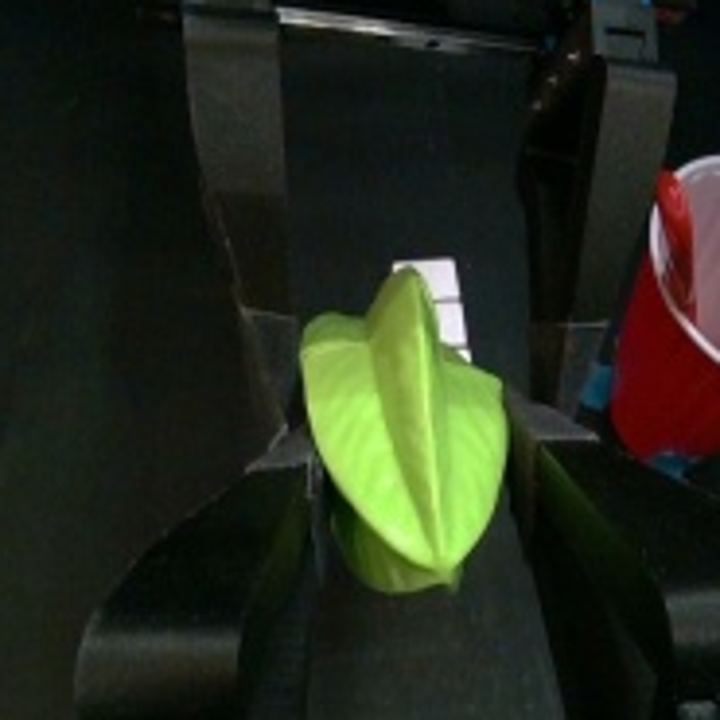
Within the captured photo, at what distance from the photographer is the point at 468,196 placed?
1.403ft

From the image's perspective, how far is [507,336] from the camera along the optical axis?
1.248 ft

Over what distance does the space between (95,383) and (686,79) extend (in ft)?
1.586

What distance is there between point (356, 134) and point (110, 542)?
0.265m

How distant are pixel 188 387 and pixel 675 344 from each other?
255mm

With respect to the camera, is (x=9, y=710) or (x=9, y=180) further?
(x=9, y=180)

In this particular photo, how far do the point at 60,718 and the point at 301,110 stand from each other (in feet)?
1.070

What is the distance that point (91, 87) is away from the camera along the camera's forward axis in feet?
1.488

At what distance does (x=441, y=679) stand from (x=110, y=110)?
0.364m

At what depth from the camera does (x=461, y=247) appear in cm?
40.8

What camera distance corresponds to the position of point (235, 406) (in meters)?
0.351

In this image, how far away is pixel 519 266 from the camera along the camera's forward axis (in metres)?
0.404

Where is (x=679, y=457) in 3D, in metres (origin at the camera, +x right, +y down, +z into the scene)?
(0.174, 0.040, 0.323)

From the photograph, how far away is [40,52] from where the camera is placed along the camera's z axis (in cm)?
46.7

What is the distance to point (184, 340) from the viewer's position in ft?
1.205

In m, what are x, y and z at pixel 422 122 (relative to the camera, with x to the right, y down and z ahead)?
(0.047, -0.133, 0.457)

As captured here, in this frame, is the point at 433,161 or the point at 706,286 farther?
the point at 433,161

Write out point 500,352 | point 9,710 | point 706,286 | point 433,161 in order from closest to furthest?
point 9,710, point 706,286, point 500,352, point 433,161

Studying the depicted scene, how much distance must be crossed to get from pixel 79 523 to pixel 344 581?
13.8 cm

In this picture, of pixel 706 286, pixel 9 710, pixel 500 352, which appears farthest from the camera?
pixel 500 352

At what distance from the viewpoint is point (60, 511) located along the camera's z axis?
1.051 feet

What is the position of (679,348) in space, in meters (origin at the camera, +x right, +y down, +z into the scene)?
(0.141, -0.004, 0.263)
